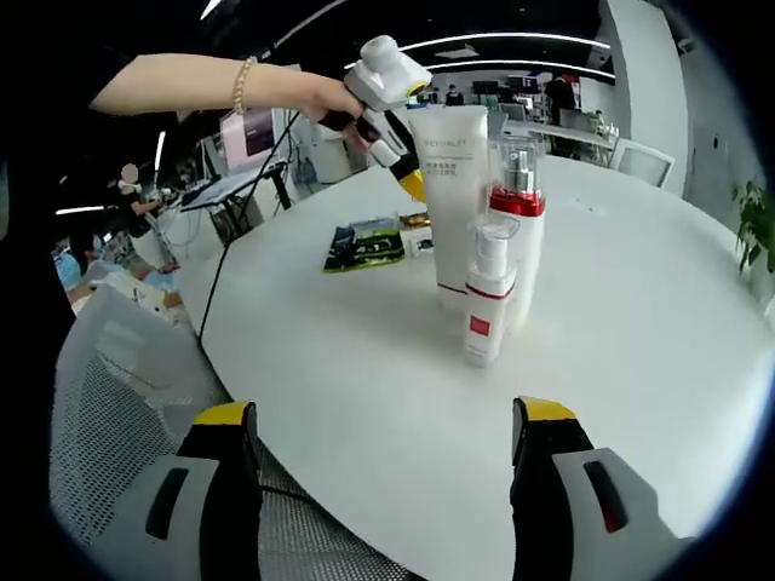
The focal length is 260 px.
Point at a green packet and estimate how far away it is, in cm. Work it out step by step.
Location: (361, 245)
Opposite edges: (330, 250), (399, 238)
Size in the image = sqrt((399 - 330)**2 + (250 - 238)**2) = 70 px
Actual size ~ 11.1 cm
Distance = focal length * actual size / size in the image = 260 * 11.1 / 70 = 41.2 cm
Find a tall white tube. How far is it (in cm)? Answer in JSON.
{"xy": [451, 133], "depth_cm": 14.9}
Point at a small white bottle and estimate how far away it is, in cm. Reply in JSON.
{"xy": [491, 269], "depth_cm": 13.7}
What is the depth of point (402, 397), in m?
0.192
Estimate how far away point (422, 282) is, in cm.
29.9
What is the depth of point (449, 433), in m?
0.160
